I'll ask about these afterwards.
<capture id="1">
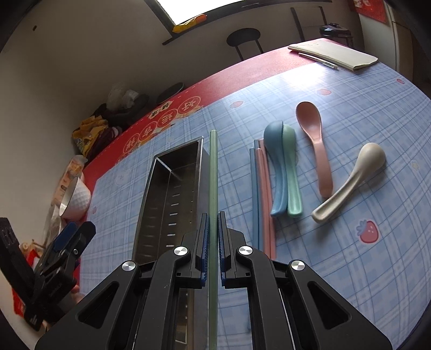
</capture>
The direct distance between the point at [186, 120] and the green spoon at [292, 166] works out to 27.4 cm.
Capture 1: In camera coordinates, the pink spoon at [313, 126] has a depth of 18.9 cm.
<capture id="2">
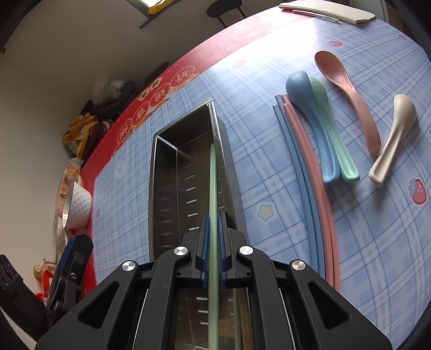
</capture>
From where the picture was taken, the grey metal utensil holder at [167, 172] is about 20.6 cm away.
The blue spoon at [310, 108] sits 13.4 cm from the camera.
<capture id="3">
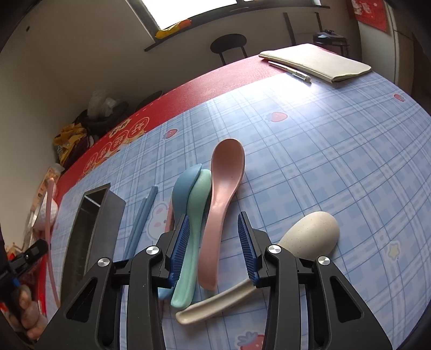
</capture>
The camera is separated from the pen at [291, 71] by 25.2 cm.
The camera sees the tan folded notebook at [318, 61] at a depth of 24.2 cm.
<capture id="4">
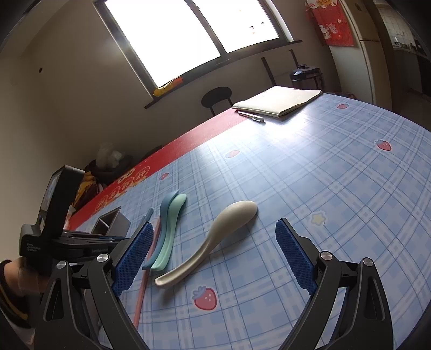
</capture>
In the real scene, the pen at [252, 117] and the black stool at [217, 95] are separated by 85.9 cm, point to point.
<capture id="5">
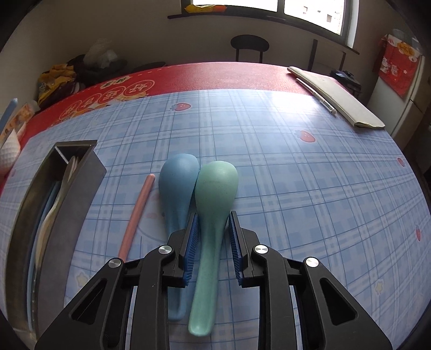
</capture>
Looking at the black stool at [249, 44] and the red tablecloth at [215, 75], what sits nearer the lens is the red tablecloth.
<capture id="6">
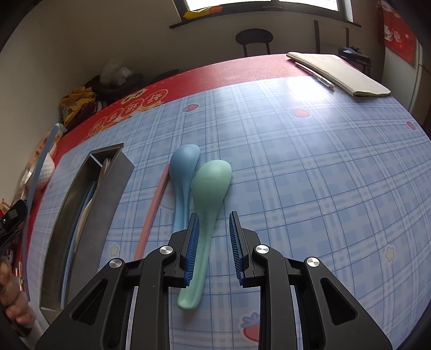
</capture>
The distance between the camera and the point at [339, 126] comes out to 16.6 cm.
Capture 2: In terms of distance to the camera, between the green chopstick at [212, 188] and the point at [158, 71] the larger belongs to the point at [158, 71].
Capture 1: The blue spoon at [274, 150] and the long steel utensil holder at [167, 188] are 17.9 cm apart.
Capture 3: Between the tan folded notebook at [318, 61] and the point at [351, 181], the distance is 31.2 cm.
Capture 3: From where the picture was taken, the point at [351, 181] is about 11.5 cm away.
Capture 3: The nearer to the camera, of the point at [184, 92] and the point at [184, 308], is the point at [184, 308].
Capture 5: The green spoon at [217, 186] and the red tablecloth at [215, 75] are 29.2 cm apart.
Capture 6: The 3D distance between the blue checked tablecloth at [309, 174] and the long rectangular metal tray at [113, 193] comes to 22.3 cm.
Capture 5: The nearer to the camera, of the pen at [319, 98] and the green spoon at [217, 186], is the green spoon.
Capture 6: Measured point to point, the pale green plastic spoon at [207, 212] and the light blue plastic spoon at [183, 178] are 4.6 cm apart.
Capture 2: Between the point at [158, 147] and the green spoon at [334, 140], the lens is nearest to the green spoon at [334, 140].
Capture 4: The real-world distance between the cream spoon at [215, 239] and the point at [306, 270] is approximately 11.6 cm.
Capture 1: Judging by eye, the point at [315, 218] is 13.1 cm from the camera.
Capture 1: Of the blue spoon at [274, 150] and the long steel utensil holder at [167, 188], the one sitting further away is the long steel utensil holder.
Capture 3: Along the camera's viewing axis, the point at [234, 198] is 16.0 cm out.
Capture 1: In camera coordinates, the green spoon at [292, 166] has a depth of 18.2 cm.
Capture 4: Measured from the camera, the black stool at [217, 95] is 112.6 cm away.
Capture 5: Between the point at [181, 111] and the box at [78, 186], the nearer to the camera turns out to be the box at [78, 186].
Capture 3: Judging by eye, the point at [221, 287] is 11.4 cm from the camera.
